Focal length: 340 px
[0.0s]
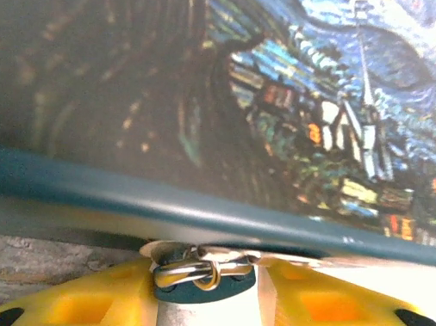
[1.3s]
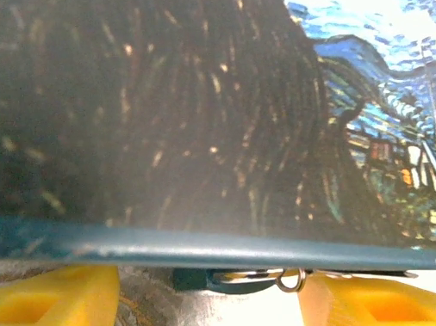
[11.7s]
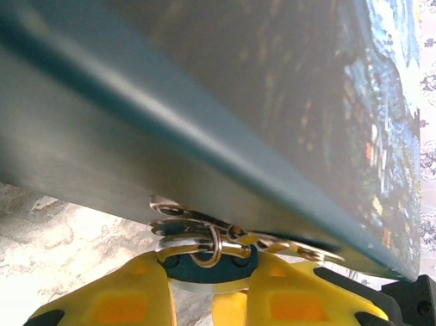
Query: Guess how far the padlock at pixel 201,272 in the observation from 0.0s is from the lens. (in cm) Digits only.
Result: 7.4
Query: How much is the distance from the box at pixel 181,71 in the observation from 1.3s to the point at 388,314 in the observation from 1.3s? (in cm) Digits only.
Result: 6.7
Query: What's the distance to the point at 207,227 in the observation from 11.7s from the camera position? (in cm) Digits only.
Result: 8.0
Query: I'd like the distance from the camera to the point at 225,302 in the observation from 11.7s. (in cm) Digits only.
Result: 10.7
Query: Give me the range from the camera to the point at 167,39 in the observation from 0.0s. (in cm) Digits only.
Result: 5.0
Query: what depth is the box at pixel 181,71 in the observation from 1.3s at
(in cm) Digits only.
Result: 5.1
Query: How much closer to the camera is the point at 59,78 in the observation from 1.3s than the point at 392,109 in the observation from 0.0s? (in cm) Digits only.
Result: 3.1
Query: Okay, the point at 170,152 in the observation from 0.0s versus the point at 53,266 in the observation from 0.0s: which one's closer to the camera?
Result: point at 170,152 in the observation from 0.0s
